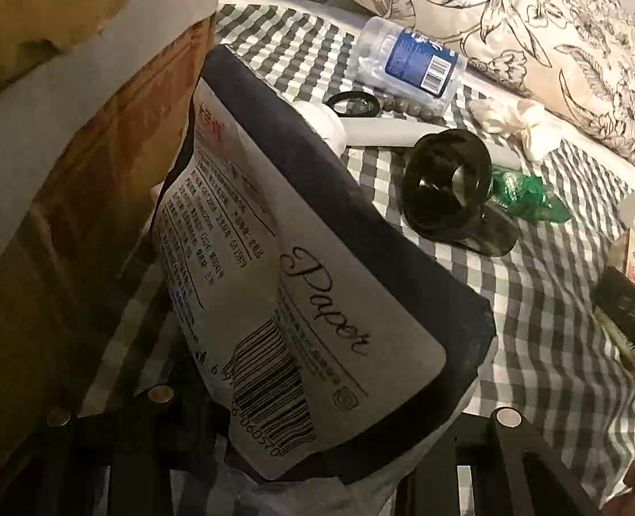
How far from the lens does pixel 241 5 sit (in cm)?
22.9

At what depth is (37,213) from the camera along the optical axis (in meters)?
0.055

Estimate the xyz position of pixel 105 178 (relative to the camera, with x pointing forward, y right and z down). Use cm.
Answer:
(8.8, -6.2, -2.3)

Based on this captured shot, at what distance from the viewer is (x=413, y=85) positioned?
0.242 metres

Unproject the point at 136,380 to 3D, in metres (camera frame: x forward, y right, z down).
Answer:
(0.111, -0.066, 0.047)

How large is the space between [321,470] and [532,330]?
15.4 cm

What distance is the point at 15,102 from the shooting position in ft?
0.115

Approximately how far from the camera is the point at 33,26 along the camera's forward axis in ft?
0.099

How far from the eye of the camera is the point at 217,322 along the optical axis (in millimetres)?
83

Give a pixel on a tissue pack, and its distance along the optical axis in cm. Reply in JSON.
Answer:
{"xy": [311, 305], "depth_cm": 6.4}

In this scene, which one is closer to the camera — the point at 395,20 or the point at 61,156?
the point at 61,156

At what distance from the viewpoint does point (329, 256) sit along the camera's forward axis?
0.201ft

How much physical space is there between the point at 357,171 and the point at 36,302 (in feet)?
0.580

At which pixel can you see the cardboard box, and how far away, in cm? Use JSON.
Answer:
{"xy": [29, 203], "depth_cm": 5.0}

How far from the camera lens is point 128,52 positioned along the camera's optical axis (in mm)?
69

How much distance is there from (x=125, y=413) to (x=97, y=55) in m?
0.083

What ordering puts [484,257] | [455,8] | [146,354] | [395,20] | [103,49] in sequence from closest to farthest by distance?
[103,49] < [146,354] < [484,257] < [455,8] < [395,20]

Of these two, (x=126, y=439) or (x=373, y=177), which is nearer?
(x=126, y=439)

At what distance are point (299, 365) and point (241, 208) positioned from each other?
0.121 ft
